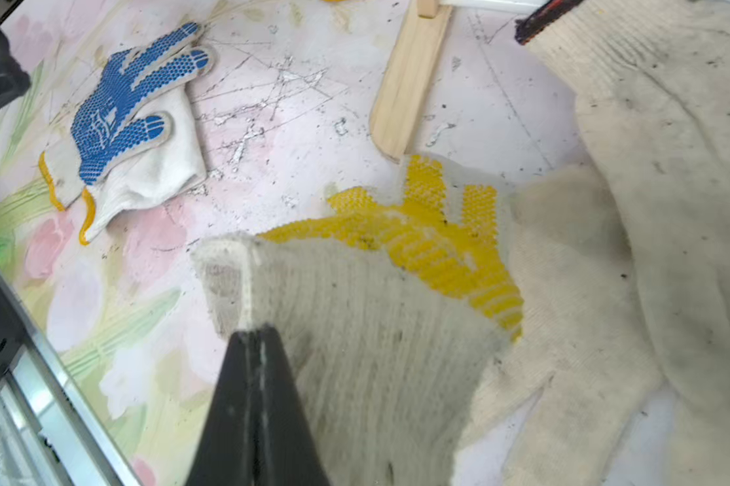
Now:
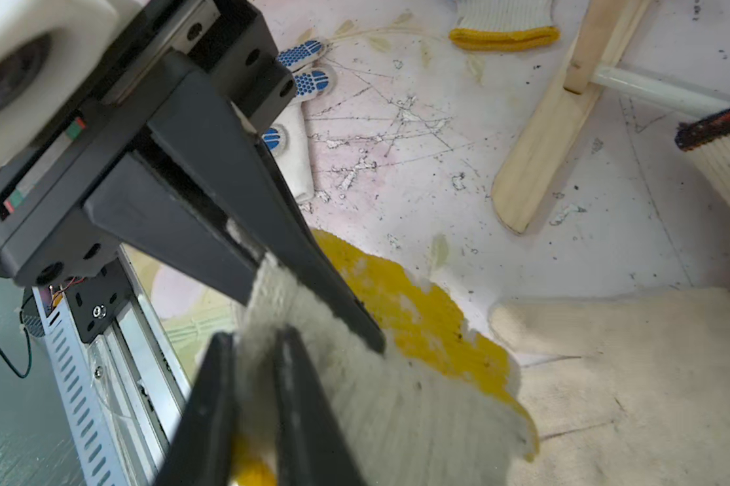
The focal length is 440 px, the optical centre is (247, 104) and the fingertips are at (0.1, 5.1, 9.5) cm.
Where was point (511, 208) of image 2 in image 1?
[389, 138]
